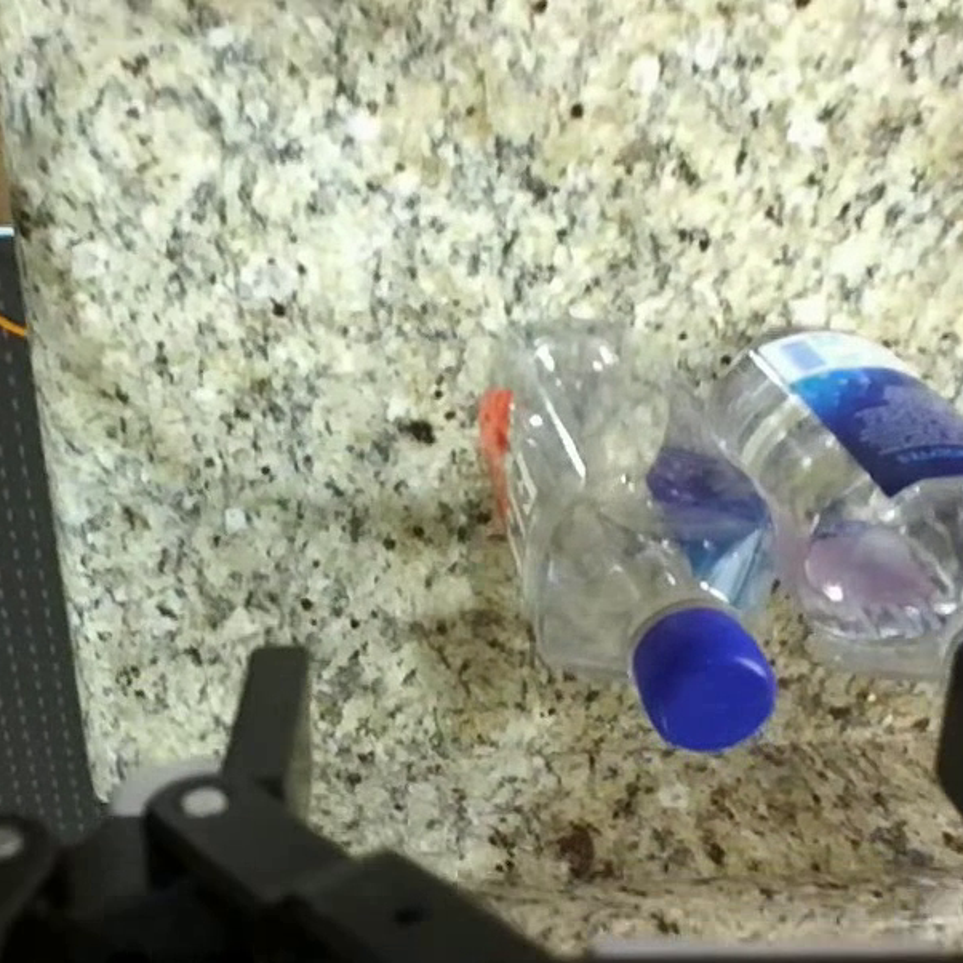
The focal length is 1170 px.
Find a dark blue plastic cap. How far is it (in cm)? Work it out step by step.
Pixel: (696, 666)
Opposite edges: (670, 613), (735, 743)
Apparent span = √((735 − 670)² + (743 − 613)²) = 145 px
True span ≈ 3.4 cm
Distance from the camera = focal length × true span / apparent span = 1170 × 3.4 / 145 = 27.4 cm
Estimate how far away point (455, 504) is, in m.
0.441
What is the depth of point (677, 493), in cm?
31.6
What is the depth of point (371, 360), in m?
0.407
